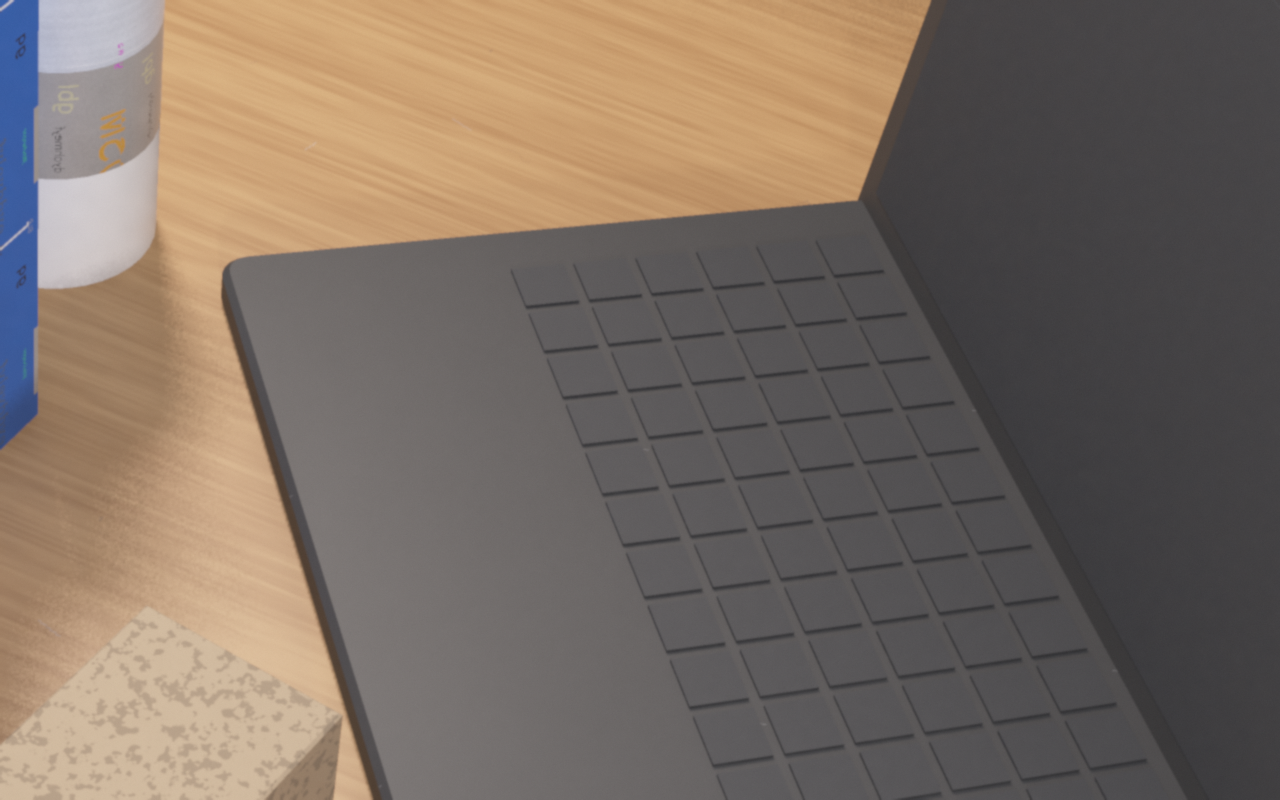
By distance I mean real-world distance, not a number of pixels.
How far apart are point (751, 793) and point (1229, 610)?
12.5 centimetres

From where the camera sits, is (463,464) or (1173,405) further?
(463,464)

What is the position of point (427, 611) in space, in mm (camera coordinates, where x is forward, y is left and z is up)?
(750, 54, -54)

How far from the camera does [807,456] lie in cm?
81.0

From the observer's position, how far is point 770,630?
76.0 centimetres

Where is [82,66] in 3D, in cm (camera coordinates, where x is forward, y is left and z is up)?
(78.5, 14.9, 8.9)

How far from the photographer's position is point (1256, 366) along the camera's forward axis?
70.5 cm

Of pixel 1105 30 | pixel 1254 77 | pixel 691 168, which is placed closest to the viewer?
pixel 1254 77

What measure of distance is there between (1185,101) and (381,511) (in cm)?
23.2

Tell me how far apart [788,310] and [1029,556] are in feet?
0.36

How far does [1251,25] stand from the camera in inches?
27.67

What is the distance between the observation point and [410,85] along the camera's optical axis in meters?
0.93

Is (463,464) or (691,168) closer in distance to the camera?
(463,464)

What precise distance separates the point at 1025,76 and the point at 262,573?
246 mm

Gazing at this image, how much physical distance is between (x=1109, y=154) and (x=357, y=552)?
0.723ft

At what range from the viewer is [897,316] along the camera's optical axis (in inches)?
33.87

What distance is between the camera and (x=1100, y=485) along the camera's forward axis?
0.77 meters

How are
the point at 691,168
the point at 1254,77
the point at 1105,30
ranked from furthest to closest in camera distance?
1. the point at 691,168
2. the point at 1105,30
3. the point at 1254,77

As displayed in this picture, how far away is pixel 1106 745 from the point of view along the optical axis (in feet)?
2.45

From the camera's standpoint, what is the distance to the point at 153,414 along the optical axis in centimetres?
80.5

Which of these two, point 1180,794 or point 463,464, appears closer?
point 1180,794

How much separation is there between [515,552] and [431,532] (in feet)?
0.07

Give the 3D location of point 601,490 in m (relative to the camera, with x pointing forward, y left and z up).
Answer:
(0.789, 0.010, -0.024)
